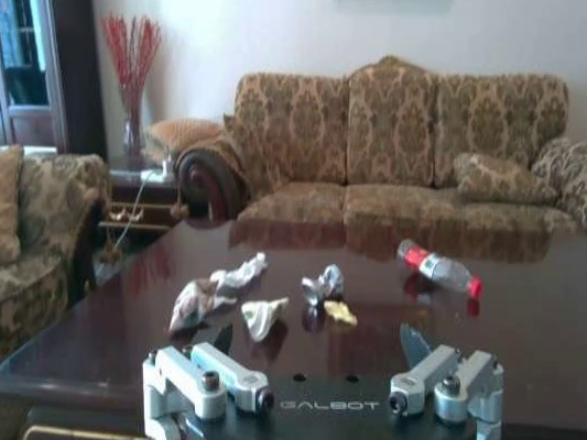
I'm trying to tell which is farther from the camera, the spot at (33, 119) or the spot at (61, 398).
Probably the spot at (33, 119).
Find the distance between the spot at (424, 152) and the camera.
The depth is 216 cm.
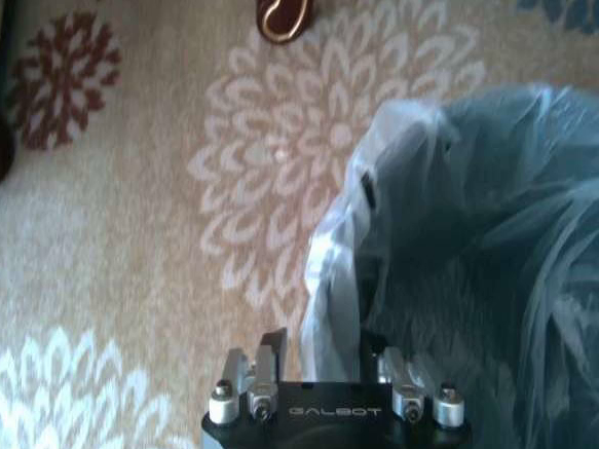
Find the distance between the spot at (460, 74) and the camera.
The depth is 45 cm.
